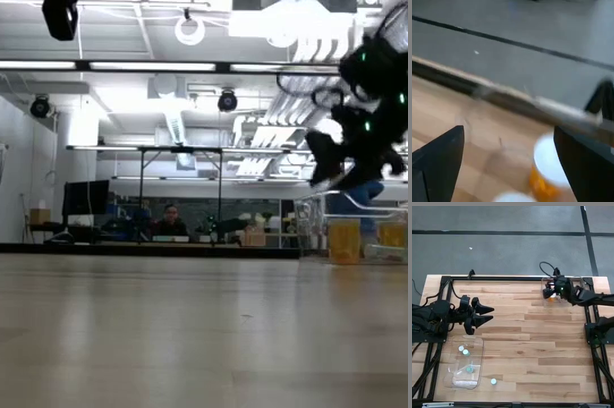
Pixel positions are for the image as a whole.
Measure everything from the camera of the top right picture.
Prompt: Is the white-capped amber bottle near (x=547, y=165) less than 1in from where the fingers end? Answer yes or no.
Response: no

